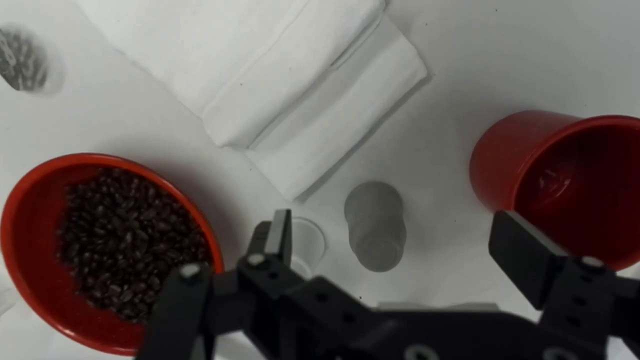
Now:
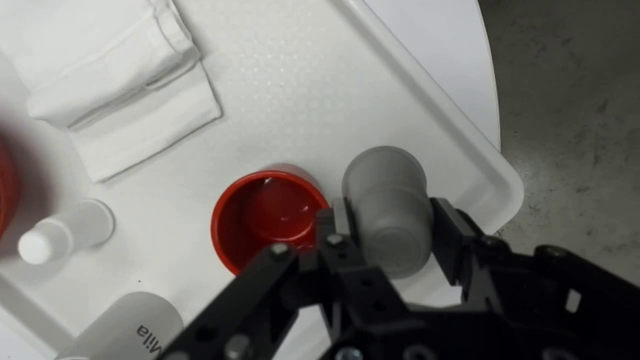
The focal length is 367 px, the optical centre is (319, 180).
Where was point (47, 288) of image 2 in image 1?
hidden
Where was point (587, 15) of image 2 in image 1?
out of view
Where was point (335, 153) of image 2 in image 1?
[589, 77]
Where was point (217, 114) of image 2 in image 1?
[423, 74]
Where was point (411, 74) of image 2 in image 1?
out of view
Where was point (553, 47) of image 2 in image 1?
out of view
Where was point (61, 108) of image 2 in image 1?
[247, 124]
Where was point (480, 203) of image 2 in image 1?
out of view
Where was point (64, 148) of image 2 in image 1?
[242, 171]
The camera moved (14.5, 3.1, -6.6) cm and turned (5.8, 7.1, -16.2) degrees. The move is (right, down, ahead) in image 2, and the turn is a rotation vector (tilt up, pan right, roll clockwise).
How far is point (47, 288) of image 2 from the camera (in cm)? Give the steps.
In image 1: hidden, so can't triangulate
Depth ≈ 37.4 cm
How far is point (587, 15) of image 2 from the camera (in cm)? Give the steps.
In image 1: out of view, so can't triangulate
Depth ≈ 102.5 cm
